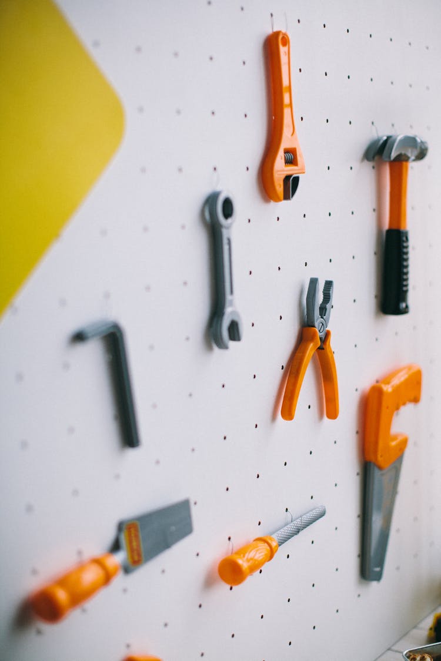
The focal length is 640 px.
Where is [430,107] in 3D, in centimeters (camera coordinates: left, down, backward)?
(-35, -37, -105)

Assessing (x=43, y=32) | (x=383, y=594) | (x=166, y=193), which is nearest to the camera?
(x=43, y=32)

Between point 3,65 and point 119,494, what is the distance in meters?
0.39

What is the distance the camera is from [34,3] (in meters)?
0.51

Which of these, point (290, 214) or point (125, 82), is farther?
point (290, 214)

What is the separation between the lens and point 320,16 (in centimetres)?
80

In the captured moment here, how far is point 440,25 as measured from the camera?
1.06 m

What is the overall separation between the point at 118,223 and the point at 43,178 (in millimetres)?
86

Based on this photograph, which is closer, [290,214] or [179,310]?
[179,310]

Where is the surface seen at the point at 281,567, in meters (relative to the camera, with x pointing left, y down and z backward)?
(-0.08, 0.31, -0.84)

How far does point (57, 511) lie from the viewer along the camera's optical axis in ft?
1.86

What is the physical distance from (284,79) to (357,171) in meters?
0.22

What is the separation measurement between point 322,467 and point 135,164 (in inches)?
20.0

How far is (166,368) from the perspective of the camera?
65 centimetres

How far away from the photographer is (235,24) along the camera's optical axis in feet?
2.24

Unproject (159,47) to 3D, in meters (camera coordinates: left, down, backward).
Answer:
(0.06, -0.27, -0.61)

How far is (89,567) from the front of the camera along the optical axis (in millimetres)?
564

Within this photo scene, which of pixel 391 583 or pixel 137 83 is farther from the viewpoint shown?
pixel 391 583

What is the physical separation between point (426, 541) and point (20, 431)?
907 mm

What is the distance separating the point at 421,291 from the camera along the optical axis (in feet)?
3.58

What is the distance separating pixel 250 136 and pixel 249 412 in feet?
1.04

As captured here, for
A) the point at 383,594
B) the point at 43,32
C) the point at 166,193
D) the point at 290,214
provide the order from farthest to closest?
the point at 383,594 > the point at 290,214 > the point at 166,193 > the point at 43,32

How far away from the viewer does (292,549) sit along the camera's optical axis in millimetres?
853
